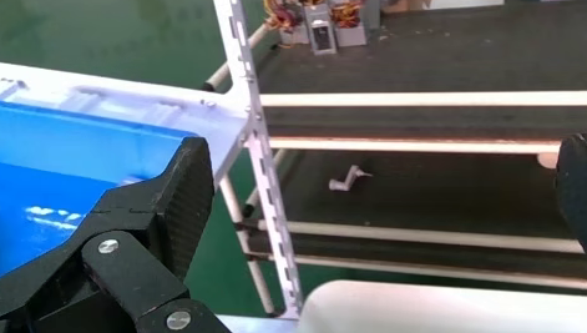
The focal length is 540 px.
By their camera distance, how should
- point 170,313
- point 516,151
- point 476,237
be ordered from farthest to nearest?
point 476,237
point 516,151
point 170,313

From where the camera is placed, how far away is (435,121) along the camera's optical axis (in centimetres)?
109.3

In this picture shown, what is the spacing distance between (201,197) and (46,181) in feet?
1.619

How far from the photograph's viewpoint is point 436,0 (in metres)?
1.712

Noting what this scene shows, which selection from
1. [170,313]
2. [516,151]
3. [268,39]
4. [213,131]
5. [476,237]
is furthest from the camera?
[268,39]

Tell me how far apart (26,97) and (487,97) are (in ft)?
2.562

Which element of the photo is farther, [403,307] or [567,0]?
[567,0]

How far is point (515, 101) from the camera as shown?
1.000m

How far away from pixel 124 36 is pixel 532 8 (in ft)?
10.586

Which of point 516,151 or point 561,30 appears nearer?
point 516,151

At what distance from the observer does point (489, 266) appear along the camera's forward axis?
1214 mm

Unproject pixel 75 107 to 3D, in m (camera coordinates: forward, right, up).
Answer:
(0.710, -0.272, 0.075)

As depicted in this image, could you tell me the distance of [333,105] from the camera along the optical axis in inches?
46.12

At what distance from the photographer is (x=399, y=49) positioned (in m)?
1.399

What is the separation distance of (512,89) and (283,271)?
606 mm

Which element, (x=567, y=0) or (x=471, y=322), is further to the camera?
(x=567, y=0)

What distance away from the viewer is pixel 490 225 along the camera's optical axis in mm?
1294

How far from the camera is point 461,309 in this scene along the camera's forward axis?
744 millimetres

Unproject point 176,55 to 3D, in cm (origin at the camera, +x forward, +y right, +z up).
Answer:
(372.8, -78.5, 75.7)

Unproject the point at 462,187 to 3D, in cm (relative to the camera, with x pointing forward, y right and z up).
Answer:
(144.3, 46.1, -5.8)

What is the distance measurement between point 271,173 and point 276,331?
27.0cm

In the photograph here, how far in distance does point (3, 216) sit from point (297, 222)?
0.919 m

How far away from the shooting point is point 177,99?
716mm
